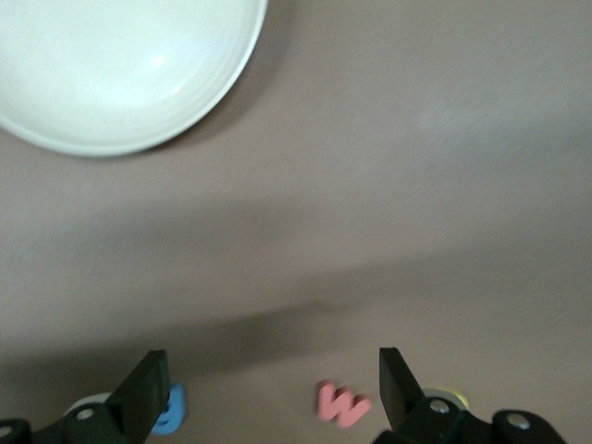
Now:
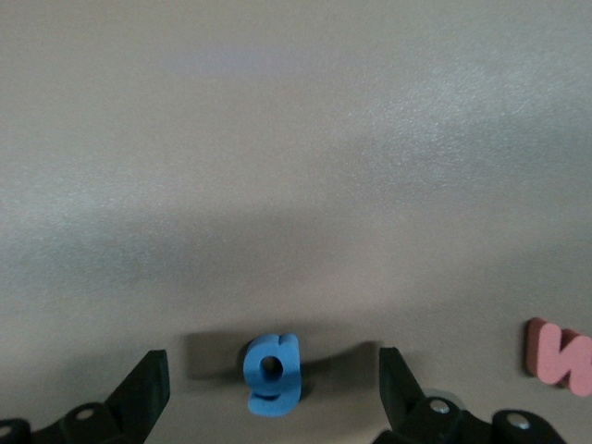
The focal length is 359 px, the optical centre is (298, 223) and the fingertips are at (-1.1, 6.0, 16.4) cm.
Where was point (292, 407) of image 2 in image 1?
[176, 428]
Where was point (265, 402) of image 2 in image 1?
[159, 425]
